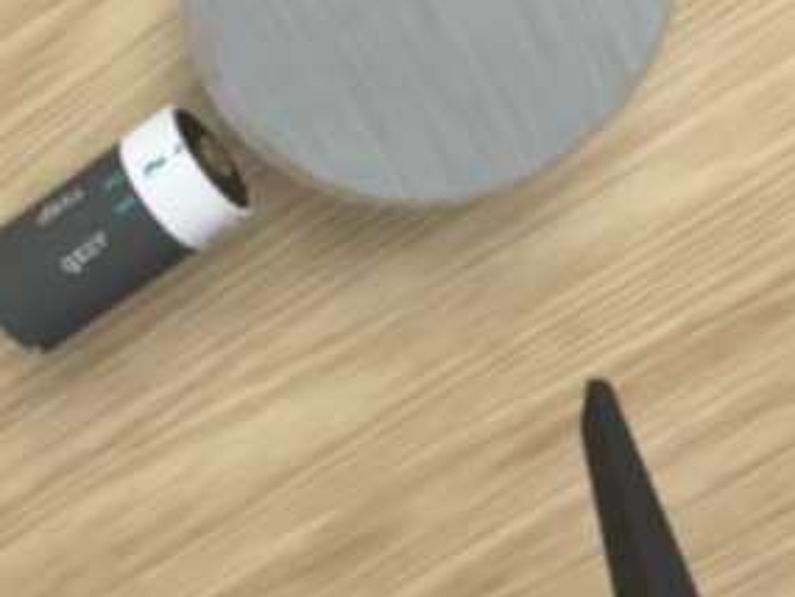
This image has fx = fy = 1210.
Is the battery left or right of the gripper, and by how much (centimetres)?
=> Left: 2.1cm
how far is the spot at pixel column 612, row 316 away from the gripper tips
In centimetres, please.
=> 16.6cm
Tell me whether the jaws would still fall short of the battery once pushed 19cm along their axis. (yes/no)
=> No
